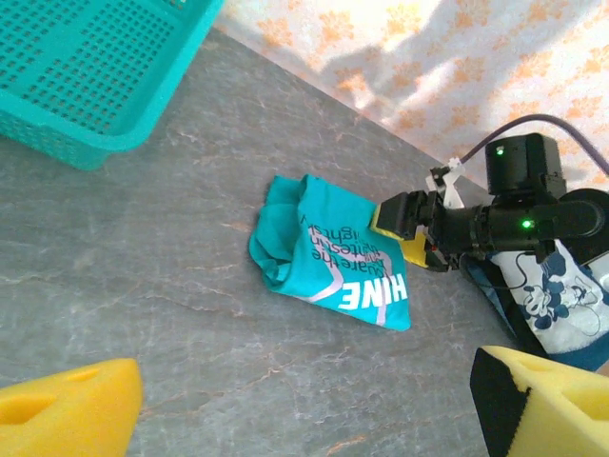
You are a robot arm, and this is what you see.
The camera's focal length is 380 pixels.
The Euclidean distance from the spot at pixel 176,197 to the basket seen at 67,133 measures 15.0 centimetres.
Measured from the camera, the spot at pixel 540,233 is 36.4 centimetres away.
From the spot at pixel 180,428 to the spot at pixel 607,183 it is 92.1 centimetres.
From the viewpoint of this photo, the basket seen at 67,133 is 26.7 centimetres away.
